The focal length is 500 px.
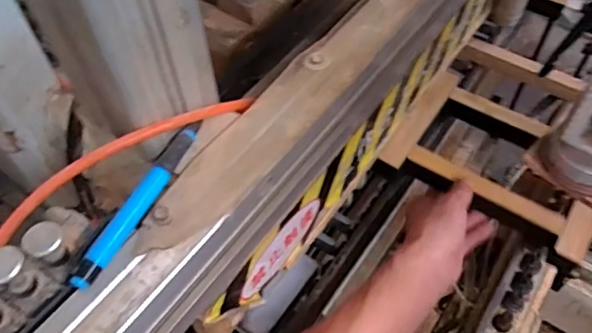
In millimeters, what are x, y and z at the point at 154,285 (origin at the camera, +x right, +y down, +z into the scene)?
(-78, 66, 281)

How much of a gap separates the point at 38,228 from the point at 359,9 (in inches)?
11.18

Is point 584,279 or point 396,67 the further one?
point 584,279

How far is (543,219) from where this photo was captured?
1.781 feet

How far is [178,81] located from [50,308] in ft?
0.465

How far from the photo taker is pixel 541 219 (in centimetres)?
54.1

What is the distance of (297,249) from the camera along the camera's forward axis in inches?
17.97

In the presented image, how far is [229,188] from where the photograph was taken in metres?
0.306

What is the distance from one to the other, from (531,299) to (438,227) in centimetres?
26.6

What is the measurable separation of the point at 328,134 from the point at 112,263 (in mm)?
186

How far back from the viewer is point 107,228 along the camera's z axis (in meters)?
0.279

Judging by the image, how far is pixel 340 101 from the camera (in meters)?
0.373

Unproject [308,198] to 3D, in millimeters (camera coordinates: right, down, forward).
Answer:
(11, 26, 417)

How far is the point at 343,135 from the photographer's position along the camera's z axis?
0.422 metres

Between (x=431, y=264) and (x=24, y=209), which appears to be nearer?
(x=24, y=209)

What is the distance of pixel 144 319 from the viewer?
0.281 meters

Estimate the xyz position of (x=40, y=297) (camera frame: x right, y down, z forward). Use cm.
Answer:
(-13.4, 6.8, 26.6)

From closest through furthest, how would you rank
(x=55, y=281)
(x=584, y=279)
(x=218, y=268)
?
(x=55, y=281)
(x=218, y=268)
(x=584, y=279)

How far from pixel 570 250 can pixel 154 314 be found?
0.437m

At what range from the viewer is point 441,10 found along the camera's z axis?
500 mm

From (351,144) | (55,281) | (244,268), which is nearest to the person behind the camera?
(55,281)

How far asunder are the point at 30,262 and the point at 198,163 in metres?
0.105

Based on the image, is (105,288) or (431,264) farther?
(431,264)
